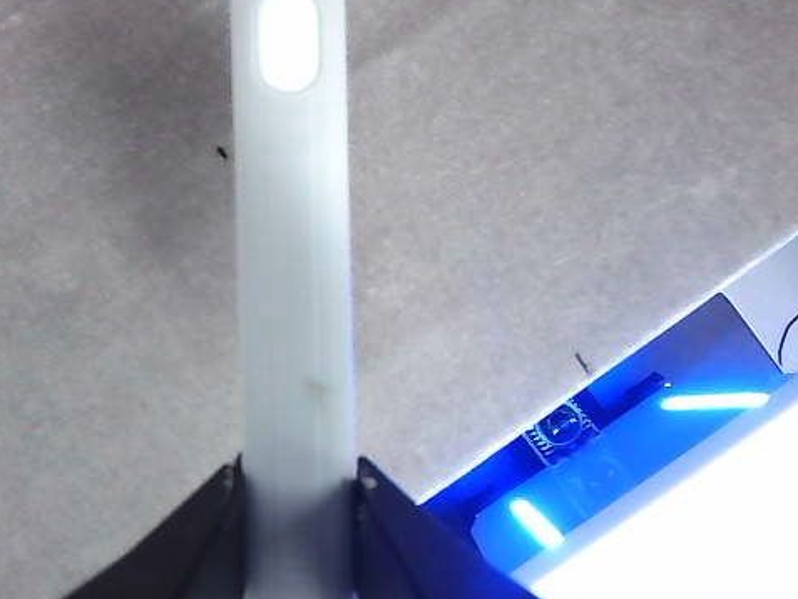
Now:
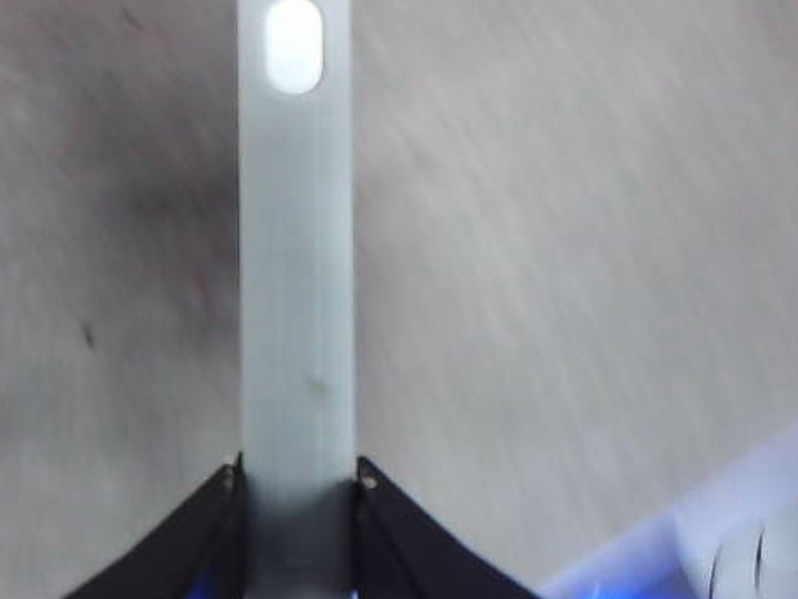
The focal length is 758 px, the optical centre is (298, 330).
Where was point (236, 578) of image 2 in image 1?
on the gripper
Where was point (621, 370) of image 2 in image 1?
[715, 113]
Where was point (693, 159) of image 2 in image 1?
out of view
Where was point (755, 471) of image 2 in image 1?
out of view
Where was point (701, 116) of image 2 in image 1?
out of view
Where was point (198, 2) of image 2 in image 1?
out of view
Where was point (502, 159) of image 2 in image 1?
out of view
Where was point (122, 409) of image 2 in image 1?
hidden
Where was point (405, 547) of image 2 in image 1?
on the gripper
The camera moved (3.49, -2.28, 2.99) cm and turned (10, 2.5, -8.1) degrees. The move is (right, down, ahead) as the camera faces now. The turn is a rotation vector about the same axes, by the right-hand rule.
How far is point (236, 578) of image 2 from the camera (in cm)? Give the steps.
Same point in image 1: it moves with the camera, so can't triangulate
Depth by eye ≈ 11.8 cm
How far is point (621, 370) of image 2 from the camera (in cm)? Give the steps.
Same point in image 1: (715, 113)
Lens distortion: small
With the camera's turn undone = (715, 113) rotated by (-10, -2.5, 8.1) degrees = (678, 308)
Parallax in y = 308 - 370 = -62 px
Pixels from centre = 308 - 330 = -22 px
Depth = (focal length * move down - pixels from centre * move ahead) / parallax = (758 * (-2.28) - (-22) * 2.99) / (-62) = (-1728.24 - (-65.78)) / (-62) = -1662.46 / (-62) = 26.8 cm
